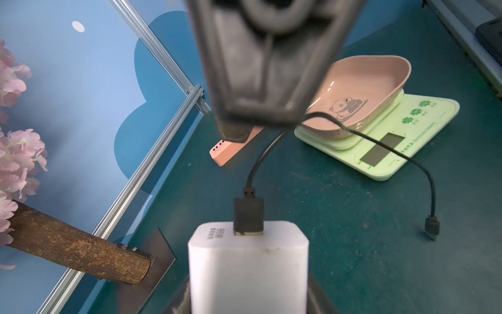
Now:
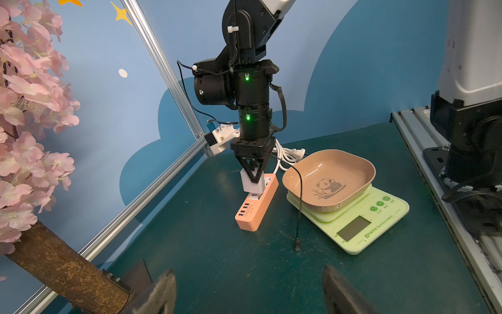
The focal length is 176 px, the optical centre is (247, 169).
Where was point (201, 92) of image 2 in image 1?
moved
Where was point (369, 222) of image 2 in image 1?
[403, 137]
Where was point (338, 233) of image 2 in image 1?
[362, 159]
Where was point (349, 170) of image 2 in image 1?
[371, 80]
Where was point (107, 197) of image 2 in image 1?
[107, 174]
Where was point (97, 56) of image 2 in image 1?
[34, 8]
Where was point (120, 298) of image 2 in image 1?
[142, 265]
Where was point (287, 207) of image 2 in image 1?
[297, 145]
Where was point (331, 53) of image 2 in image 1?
out of view
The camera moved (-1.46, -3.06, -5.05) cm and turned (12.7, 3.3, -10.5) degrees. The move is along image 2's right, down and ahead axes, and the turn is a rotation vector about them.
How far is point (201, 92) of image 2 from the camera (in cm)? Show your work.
In image 1: it moved, so can't triangulate
Estimated depth ≈ 29.3 cm
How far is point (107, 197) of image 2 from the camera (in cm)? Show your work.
In image 1: (107, 174)
Lens distortion: small
Corrected for the turn = (107, 174) rotated by (-12.7, -3.3, 10.5) degrees = (85, 186)
Shift in x = 85 - 107 = -22 px
Pixels from centre = 85 - 247 = -162 px
Depth = (focal length · move right - pixels from centre · move ahead) / shift = (176 · (-1.46) - (-162) · (-5.05)) / (-22) = (-256.96 - 818.1) / (-22) = -1075.06 / (-22) = 48.9 cm
